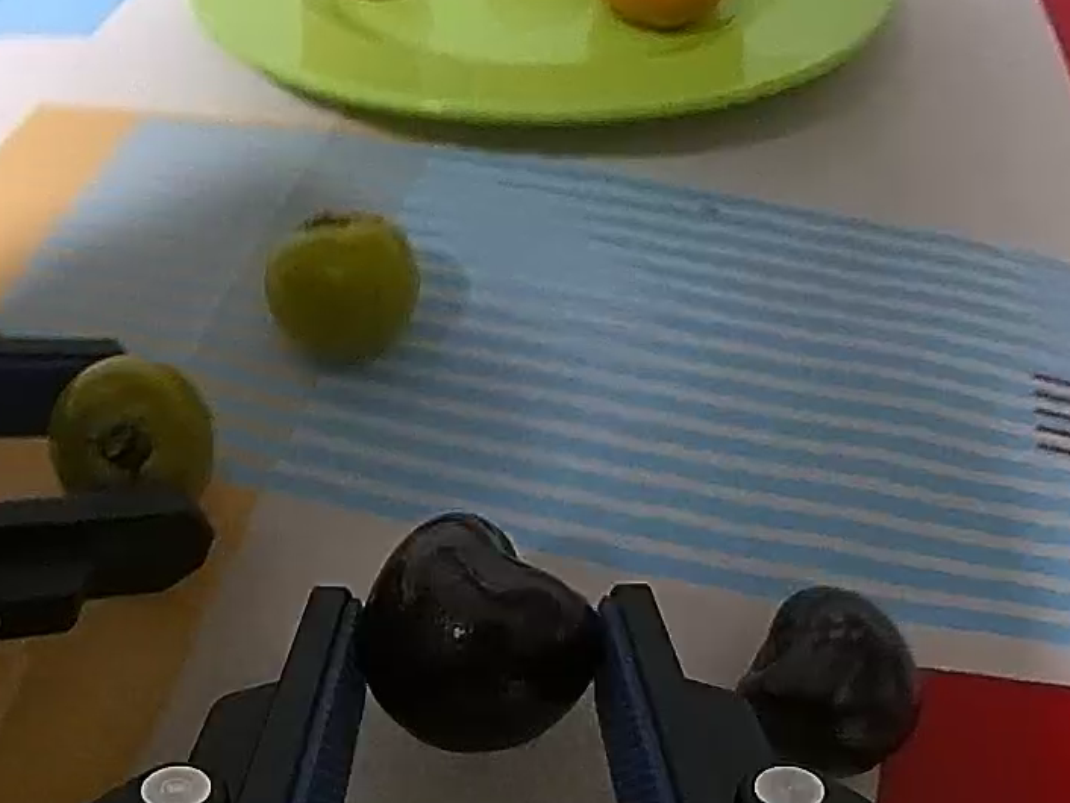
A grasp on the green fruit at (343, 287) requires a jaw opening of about 0.029 m.
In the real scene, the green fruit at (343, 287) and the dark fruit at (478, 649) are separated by 0.082 m, point to point.
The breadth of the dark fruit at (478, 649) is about 0.029 m.
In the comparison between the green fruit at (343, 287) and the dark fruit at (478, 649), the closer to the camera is the dark fruit.
